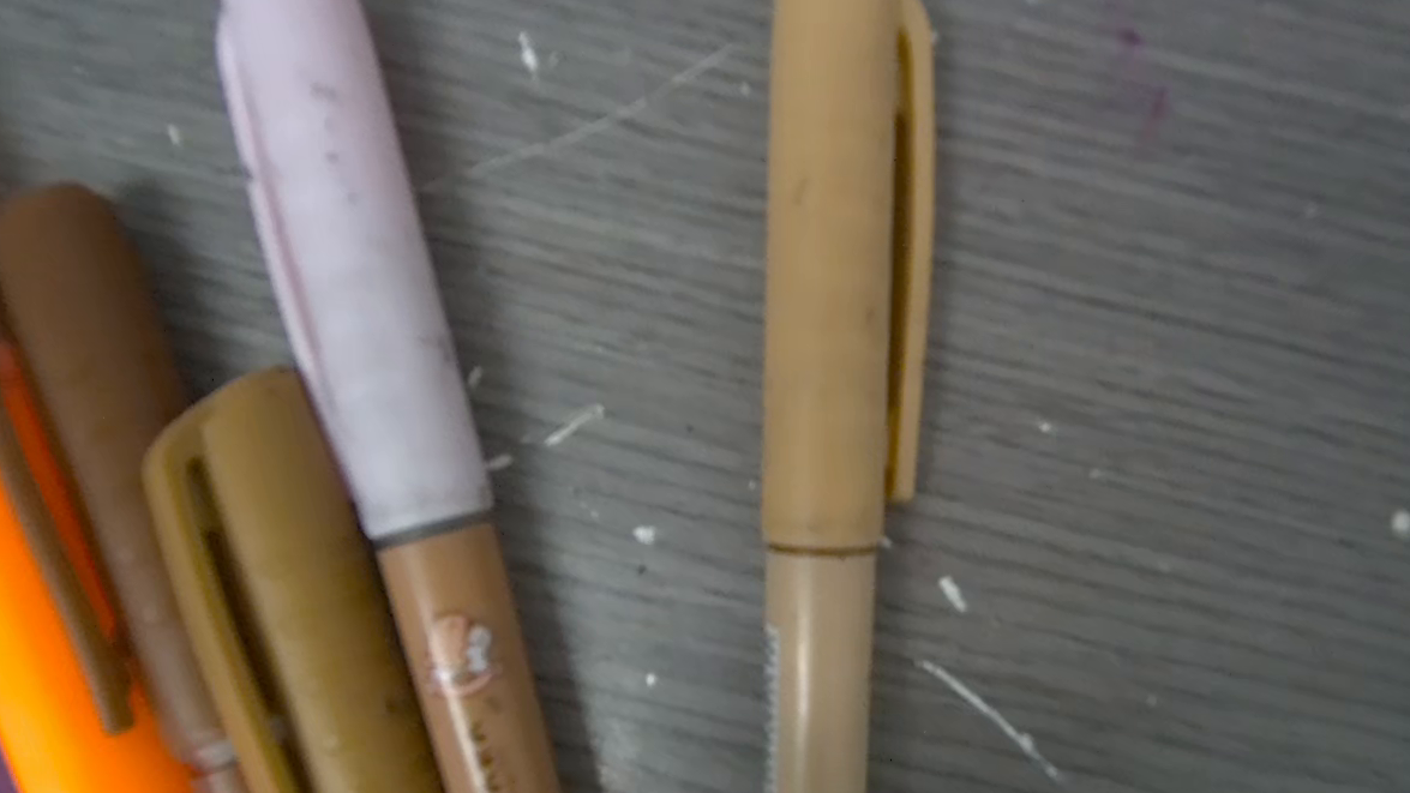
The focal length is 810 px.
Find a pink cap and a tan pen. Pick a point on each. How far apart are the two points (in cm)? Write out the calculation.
Pink cap: pixel (333, 199), depth ≈ 8.1 cm
Tan pen: pixel (853, 109), depth ≈ 7.8 cm
Gap across the image ≈ 5.2 cm
Depth gap = 8.1 − 7.8 = 0.3 cm
Straight-line distance = √(gap across the image² + depth gap²) = √(5.2² + 0.3²) = 5.2 cm
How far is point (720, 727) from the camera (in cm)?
9.6
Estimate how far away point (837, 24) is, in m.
0.077
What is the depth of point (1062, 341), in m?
0.092
